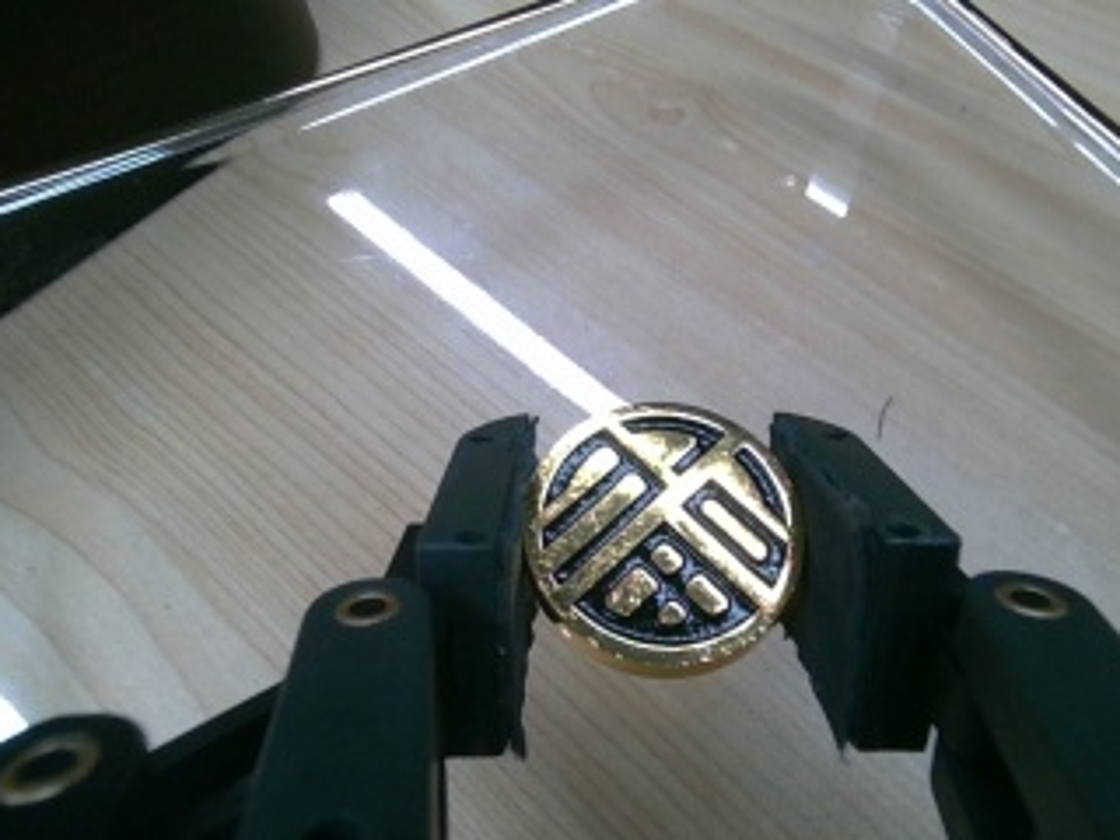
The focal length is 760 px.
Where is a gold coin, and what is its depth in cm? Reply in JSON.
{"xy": [663, 533], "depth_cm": 8.8}
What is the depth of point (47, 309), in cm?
18.0
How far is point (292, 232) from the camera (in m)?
0.188
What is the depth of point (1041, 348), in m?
0.166
